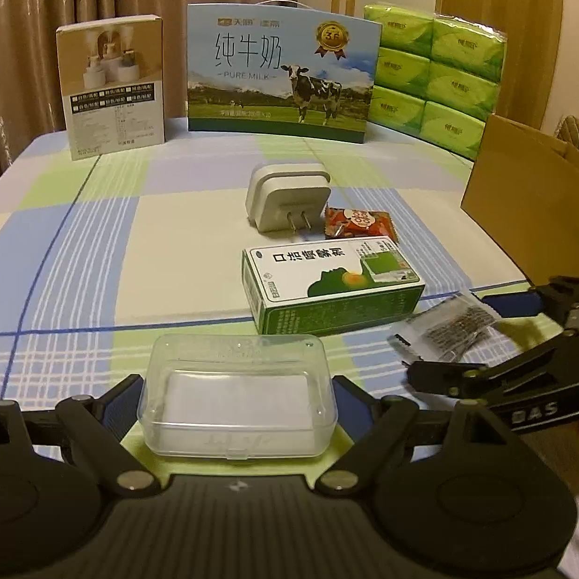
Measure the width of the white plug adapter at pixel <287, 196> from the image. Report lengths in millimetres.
It's about 65 mm across.
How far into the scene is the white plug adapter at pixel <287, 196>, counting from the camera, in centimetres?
It's roughly 25.4 cm from the lens.
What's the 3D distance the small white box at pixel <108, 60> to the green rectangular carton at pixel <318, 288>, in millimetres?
roughly 369 mm
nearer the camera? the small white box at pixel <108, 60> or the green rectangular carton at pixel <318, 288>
The green rectangular carton is nearer.
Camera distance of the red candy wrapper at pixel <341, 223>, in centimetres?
That's 28.5 cm.
